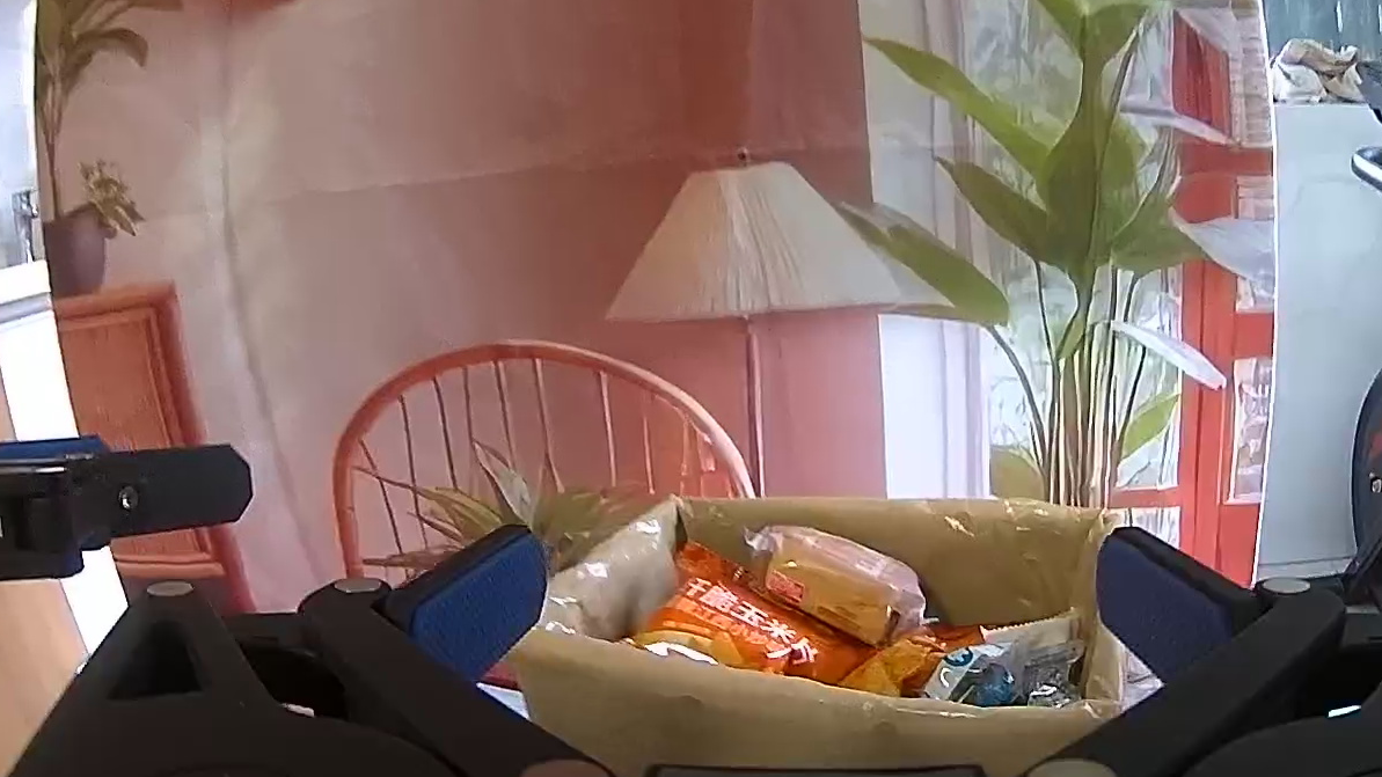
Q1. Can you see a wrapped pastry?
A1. Yes

